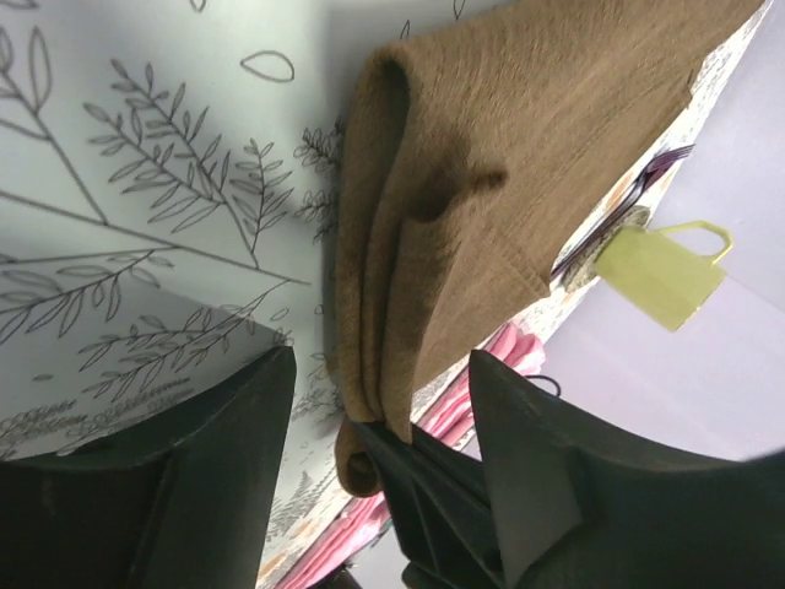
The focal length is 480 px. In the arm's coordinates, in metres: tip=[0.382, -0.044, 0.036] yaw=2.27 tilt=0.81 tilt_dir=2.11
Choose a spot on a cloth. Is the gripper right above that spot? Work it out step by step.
Cloth: pixel (494, 125)
Going straight down, the gripper lands at: (353, 335)
Error right in the image ≈ 0.040 m
Error up in the image ≈ 0.063 m
Image right, in the arm's axes = (cos(yaw), sin(yaw)) = (cos(2.27), sin(2.27)) = (-0.644, 0.765)
Image up, in the arm's axes = (-sin(yaw), cos(yaw)) = (-0.765, -0.644)
Move = error right · image right + error up · image up = 0.040 · (-0.644, 0.765) + 0.063 · (-0.765, -0.644) = (-0.074, -0.010) m
Target = tip + move = (0.382, -0.044) + (-0.074, -0.010) = (0.308, -0.054) m
Distance to move = √((-0.074)² + (-0.010)²) = 0.075 m
Lined up (within 0.02 m)? 0.075 ≥ 0.02, so no
